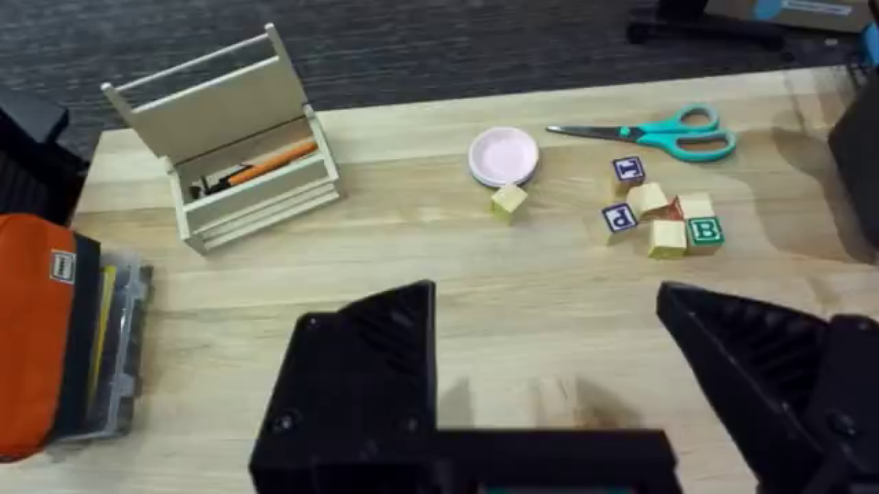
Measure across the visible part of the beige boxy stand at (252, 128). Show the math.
Physical span ≈ 18.3 cm
Endpoints: (166, 164), (308, 105)
Span in pixels = √((308 − 166)² + (164 − 105)²) = 154 px
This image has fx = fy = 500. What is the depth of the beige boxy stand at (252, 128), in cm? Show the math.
Distance from the camera = focal length × physical span / span in pixels = 500 × 18.3 / 154 = 59.4 cm
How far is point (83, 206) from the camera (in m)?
0.65
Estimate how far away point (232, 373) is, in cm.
52.5
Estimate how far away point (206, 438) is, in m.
0.50
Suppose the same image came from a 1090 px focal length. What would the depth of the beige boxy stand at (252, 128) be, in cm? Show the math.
Distance from the camera = focal length × physical span / span in pixels = 1090 × 18.3 / 154 = 129.5 cm
